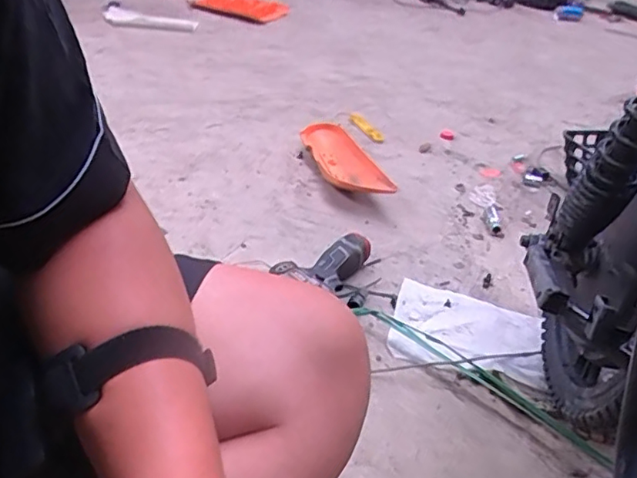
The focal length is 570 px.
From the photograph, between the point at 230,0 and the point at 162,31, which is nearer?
the point at 162,31

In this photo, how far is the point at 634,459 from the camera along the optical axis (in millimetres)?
333

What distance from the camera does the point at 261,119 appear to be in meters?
1.36

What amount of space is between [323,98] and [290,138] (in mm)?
301

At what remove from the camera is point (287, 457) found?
37.2cm

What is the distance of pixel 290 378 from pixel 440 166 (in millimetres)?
933

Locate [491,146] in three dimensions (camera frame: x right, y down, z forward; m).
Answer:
(0.408, -0.218, 1.350)

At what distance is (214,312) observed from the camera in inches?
15.88

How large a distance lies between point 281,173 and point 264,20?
1070 mm

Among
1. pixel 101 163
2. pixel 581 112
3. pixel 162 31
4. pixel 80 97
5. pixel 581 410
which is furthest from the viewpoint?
pixel 162 31

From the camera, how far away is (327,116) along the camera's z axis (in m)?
1.41

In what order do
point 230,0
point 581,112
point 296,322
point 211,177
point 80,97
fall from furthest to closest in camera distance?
point 230,0 → point 581,112 → point 211,177 → point 296,322 → point 80,97

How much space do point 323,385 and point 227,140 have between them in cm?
95.8

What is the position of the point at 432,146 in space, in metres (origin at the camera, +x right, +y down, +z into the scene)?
(0.264, -0.213, 1.322)

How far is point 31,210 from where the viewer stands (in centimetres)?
30.4

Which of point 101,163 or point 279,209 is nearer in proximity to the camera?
point 101,163

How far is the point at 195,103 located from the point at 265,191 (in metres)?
0.43

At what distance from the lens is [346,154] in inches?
46.08

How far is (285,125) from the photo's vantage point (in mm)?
1303

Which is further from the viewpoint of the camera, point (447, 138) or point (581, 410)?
point (447, 138)

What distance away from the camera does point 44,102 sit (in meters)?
0.29

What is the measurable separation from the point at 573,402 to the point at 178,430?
513 mm

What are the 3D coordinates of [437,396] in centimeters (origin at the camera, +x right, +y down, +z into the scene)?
(15.6, 20.7, 74.9)
